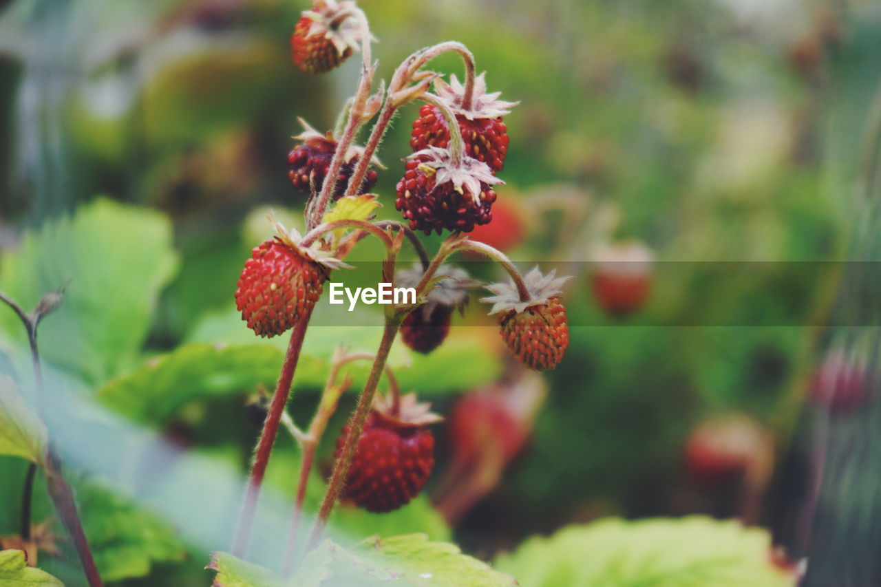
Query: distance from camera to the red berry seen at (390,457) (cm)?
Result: 13.2 cm
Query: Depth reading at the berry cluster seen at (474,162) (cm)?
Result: 11.6 cm
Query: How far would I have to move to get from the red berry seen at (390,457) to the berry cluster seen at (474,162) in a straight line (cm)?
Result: 3.9 cm
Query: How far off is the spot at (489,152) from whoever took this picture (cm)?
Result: 12.1 cm
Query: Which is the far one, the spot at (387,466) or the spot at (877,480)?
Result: The spot at (877,480)
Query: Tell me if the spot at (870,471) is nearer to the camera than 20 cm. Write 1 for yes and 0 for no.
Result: 1
